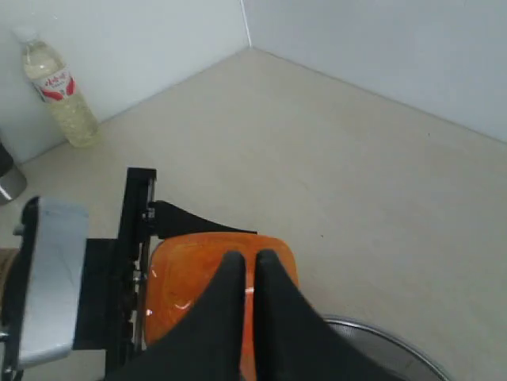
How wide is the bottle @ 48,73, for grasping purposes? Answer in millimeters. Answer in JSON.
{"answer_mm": 58}
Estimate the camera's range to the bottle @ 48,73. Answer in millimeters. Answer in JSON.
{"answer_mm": 627}
